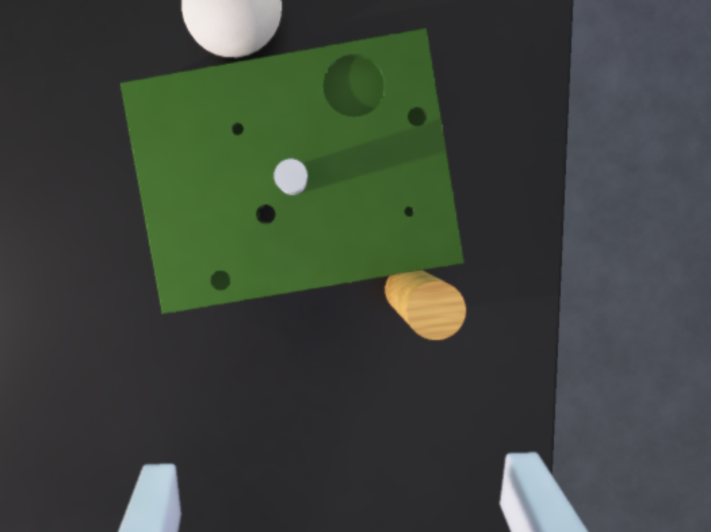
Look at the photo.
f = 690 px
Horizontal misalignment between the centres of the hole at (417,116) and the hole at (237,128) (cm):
10.2
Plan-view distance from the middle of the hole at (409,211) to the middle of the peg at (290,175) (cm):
6.9
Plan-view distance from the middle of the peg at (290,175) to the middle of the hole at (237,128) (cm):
4.3
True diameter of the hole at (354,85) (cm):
3.5
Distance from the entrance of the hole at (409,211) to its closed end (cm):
0.6
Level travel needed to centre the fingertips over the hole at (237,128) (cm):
11.2
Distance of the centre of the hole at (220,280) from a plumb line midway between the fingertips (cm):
5.8
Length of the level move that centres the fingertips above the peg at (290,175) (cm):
7.4
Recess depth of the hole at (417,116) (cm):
0.7
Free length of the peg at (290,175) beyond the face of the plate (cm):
6.0
